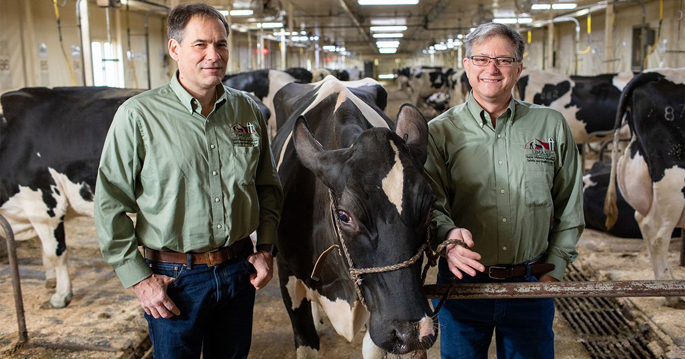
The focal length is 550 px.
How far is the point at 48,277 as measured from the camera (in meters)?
4.97

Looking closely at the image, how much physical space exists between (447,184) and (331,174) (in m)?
0.49

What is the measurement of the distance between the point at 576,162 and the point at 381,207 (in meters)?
0.85

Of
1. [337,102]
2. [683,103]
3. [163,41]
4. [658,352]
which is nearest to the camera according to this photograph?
[337,102]

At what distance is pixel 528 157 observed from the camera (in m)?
2.07

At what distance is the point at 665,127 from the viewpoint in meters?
4.32

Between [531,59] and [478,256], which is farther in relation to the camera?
[531,59]

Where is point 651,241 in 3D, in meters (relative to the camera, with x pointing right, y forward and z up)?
(2.49, 4.40, -0.50)

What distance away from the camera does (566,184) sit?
7.00 ft

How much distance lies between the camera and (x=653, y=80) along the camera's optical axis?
175 inches

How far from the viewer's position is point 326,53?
4809cm

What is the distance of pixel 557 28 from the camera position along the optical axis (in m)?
24.4

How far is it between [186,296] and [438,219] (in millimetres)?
978

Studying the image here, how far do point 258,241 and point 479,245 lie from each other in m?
0.90

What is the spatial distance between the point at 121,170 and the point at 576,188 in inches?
67.1

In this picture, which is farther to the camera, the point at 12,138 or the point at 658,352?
the point at 12,138

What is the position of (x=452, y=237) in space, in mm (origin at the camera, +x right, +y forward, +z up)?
(372, 1843, -195)

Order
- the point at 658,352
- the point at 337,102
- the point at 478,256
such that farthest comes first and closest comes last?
the point at 658,352 → the point at 337,102 → the point at 478,256

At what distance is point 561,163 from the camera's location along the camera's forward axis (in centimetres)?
212

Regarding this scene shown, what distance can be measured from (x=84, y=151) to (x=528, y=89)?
7.34 metres

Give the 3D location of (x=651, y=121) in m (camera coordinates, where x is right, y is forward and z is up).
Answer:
(2.47, 4.38, 0.47)

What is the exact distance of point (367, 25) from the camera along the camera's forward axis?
89.8 ft

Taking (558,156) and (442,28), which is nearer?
(558,156)
